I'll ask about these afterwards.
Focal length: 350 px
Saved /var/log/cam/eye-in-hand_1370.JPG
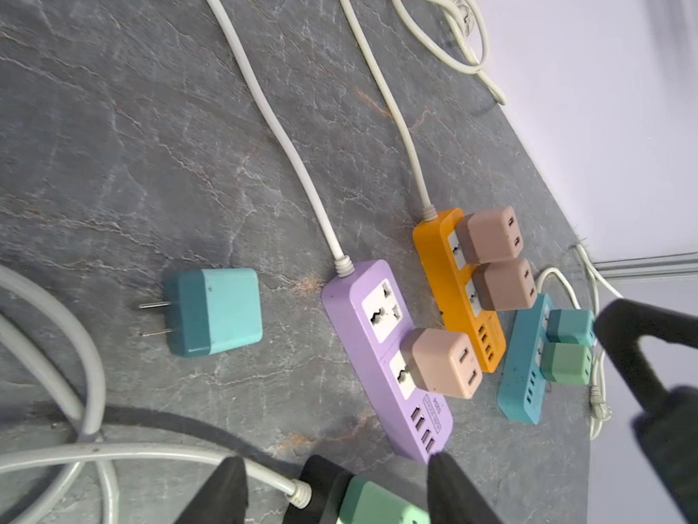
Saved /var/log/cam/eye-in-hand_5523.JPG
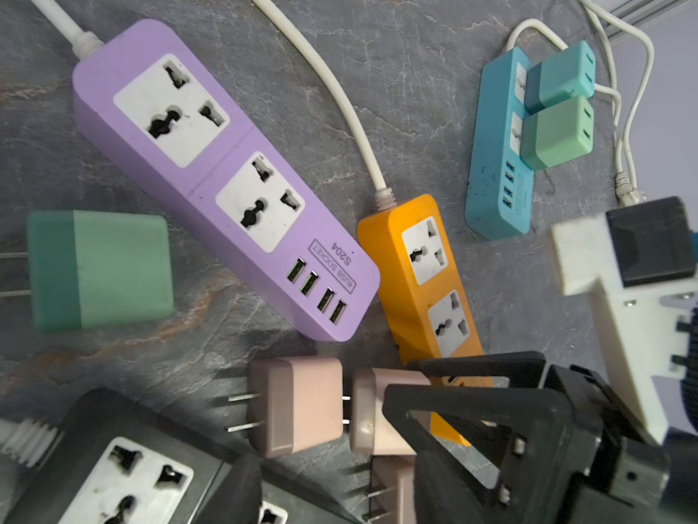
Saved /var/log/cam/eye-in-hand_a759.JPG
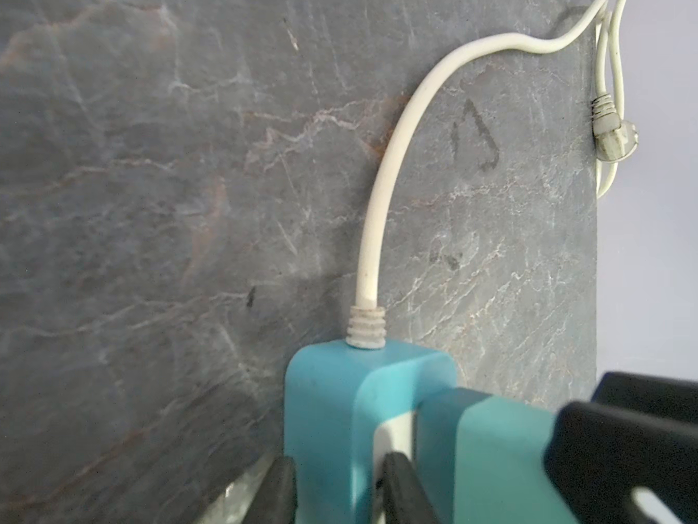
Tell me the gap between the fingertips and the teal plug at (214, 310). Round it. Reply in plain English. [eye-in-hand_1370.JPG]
I'd put it at 11 centimeters.
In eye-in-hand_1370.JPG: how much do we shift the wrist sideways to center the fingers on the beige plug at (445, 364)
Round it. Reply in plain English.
Something like 8 centimeters to the right.
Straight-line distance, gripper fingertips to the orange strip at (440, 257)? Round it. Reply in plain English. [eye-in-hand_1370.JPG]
Approximately 27 centimeters.
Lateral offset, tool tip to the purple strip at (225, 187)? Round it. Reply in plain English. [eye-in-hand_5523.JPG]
Estimate: 4 centimeters to the left.
